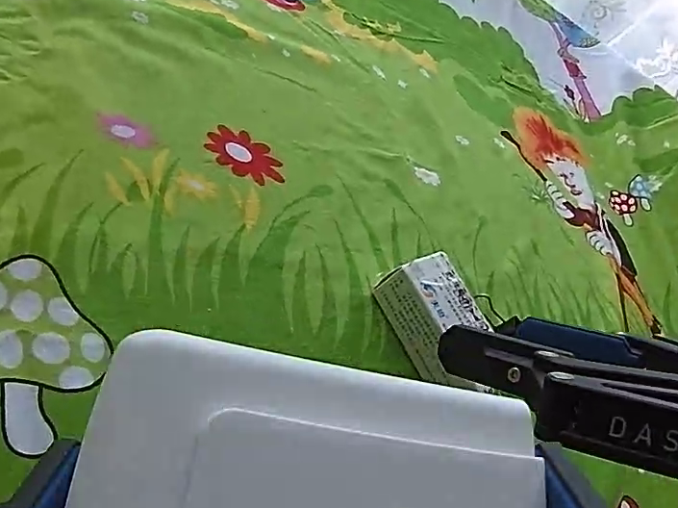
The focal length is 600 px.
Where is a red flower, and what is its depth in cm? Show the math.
Pixel: (232, 147)
Edges: (209, 133), (283, 178)
Apparent size = sqrt((283 - 209)**2 + (178 - 133)**2) = 87 px
Actual size ~ 4.2 cm
Distance from the camera = focal length * actual size / apparent size = 600 * 4.2 / 87 = 29.0 cm
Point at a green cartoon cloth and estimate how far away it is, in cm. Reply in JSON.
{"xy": [56, 57], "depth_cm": 24.8}
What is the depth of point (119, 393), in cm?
9.4
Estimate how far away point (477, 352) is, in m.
0.204
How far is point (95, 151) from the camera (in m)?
0.232
